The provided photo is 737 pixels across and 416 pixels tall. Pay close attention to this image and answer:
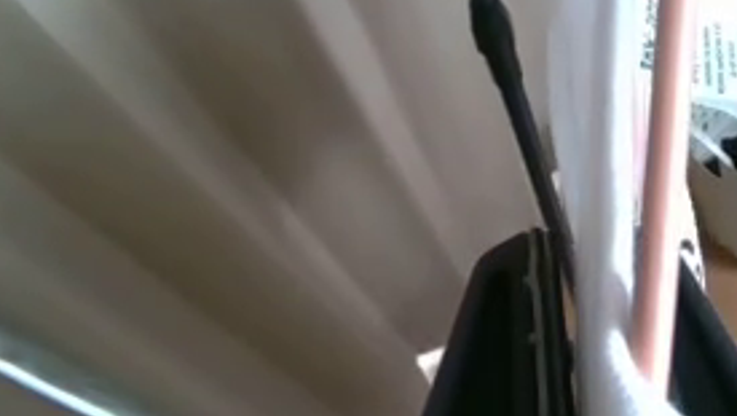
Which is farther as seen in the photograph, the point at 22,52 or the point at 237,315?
the point at 237,315

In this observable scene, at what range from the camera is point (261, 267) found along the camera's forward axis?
3.127 feet

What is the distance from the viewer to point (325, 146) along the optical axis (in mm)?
945

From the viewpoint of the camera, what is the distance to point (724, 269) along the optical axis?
1386 mm

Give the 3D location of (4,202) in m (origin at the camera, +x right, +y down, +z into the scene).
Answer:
(-0.262, -0.001, 0.689)

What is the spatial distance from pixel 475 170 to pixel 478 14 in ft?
1.768

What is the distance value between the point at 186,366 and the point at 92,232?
0.192m

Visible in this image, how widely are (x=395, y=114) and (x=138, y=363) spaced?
0.389 m

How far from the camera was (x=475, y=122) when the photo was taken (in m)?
1.132

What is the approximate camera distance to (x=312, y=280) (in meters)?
1.030

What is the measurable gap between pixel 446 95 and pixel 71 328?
20.07 inches

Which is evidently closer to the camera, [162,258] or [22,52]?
[22,52]

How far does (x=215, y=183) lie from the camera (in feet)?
2.786

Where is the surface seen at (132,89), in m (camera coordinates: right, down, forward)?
(-0.181, -0.091, 0.735)

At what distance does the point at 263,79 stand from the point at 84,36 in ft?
0.615

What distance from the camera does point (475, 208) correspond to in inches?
48.62

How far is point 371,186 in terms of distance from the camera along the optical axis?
3.403ft

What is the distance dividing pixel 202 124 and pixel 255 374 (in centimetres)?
33.8

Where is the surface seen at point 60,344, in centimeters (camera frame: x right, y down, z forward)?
(-25.4, 11.7, 76.7)

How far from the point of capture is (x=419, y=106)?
103.2 cm
